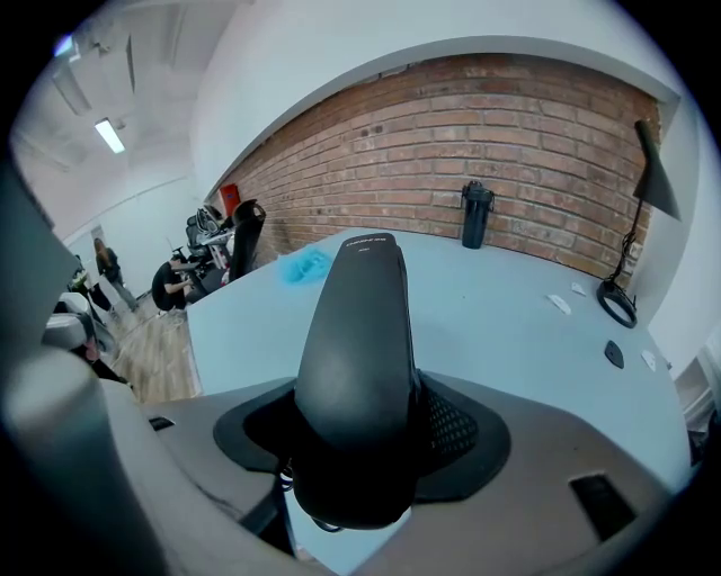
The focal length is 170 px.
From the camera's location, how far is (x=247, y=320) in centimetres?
32.1

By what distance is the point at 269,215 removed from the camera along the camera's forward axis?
141.3 cm

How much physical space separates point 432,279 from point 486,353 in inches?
8.22

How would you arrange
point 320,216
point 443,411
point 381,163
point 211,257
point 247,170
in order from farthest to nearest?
point 211,257 > point 247,170 > point 320,216 > point 381,163 > point 443,411

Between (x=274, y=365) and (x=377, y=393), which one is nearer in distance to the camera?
(x=377, y=393)

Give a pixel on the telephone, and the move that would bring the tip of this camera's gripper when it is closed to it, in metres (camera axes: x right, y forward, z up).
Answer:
[361,322], offset (0.008, -0.009, 0.032)

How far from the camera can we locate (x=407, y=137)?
512 millimetres

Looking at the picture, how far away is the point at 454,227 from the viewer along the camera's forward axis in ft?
1.923

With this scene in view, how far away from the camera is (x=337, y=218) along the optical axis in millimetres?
933

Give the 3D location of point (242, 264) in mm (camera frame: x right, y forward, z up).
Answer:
(-850, 1084, 155)

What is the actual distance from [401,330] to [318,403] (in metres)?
0.060

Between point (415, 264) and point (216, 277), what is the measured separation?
168.3cm

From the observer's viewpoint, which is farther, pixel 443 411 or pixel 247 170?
pixel 247 170

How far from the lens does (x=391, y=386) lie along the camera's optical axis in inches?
2.96

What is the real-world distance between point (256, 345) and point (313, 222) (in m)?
0.981

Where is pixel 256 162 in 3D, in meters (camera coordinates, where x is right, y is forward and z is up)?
(-0.917, 1.164, 1.097)

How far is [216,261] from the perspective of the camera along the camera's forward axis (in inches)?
85.75

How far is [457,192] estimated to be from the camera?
0.517 metres
